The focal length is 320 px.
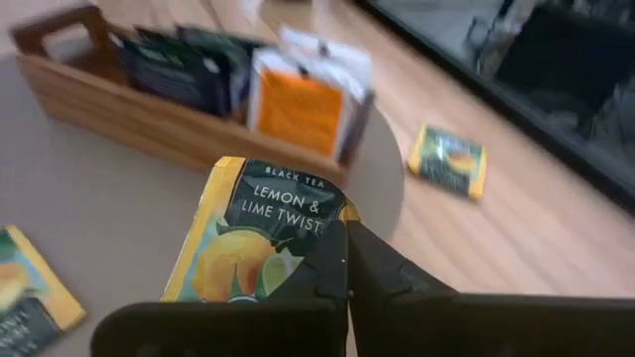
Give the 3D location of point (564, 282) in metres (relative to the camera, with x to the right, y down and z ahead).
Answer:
(0.171, 0.070, 0.219)

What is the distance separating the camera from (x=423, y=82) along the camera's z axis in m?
0.386

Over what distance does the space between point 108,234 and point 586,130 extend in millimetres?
1419

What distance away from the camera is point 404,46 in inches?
17.80

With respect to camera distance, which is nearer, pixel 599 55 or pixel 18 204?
pixel 18 204

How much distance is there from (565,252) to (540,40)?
84.17 inches

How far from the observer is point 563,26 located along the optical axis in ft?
5.701

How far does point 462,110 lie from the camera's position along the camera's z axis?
0.356m

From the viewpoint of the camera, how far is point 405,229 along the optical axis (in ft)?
0.756

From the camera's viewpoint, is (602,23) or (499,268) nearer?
(499,268)

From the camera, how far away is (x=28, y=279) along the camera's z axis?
164 millimetres

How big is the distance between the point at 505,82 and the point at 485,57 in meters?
0.453

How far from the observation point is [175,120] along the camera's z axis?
21.5 centimetres

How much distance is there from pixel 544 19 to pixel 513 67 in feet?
0.956

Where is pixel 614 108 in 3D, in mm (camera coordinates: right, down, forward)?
(1890, -454, 2012)

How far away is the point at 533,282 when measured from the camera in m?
0.216

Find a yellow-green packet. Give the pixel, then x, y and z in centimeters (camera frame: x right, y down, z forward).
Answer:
[258,238], at (-1.8, 1.9, 10.4)

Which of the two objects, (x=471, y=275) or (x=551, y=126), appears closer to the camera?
(x=471, y=275)
